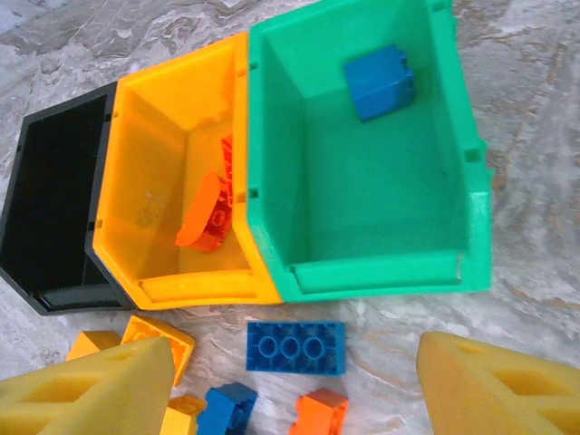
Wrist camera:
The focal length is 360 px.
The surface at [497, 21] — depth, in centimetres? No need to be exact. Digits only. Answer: 25
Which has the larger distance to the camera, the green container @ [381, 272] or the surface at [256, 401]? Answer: surface at [256, 401]
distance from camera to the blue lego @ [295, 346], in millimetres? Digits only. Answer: 234
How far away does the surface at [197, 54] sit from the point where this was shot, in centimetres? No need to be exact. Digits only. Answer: 25
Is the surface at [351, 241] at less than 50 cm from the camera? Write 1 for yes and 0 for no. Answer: 1
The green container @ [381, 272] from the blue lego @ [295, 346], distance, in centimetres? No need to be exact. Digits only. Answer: 8
